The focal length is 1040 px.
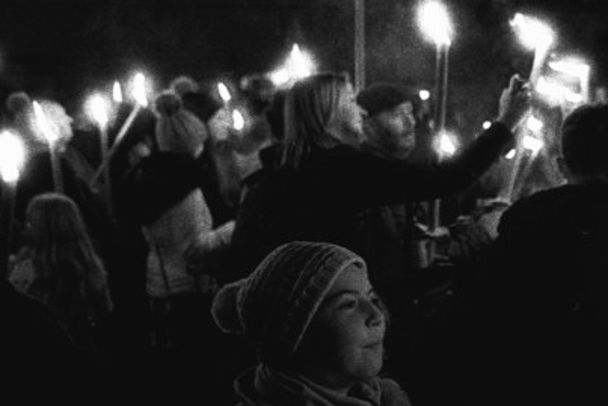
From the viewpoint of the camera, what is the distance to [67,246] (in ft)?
20.2

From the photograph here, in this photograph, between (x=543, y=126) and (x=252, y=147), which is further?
(x=252, y=147)

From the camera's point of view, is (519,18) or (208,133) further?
(208,133)

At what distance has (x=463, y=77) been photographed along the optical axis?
1132 inches

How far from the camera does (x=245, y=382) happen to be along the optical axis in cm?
264

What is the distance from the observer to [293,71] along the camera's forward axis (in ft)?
29.5

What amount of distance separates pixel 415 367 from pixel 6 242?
7.66 feet

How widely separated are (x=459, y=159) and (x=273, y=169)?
2.96 feet

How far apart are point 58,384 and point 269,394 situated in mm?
808

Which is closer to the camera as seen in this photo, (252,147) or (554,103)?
(554,103)

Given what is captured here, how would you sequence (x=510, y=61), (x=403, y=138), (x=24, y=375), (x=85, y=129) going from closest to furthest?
(x=24, y=375)
(x=403, y=138)
(x=85, y=129)
(x=510, y=61)

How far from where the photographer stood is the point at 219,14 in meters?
28.4

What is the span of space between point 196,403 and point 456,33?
75.3 feet

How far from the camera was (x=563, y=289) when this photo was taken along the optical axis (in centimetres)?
369

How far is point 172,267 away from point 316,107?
119 inches

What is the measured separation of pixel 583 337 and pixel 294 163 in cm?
147

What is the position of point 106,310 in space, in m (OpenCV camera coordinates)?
(-1.16, 0.63, 6.22)

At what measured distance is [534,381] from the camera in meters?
3.74

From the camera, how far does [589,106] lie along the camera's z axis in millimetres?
3964

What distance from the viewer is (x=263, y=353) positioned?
263 cm

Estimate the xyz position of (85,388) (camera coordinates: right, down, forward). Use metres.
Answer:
(-0.39, 0.33, 1.89)

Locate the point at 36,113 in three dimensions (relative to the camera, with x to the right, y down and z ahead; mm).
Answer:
(-1664, -552, 6698)

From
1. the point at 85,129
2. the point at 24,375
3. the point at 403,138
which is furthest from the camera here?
the point at 85,129
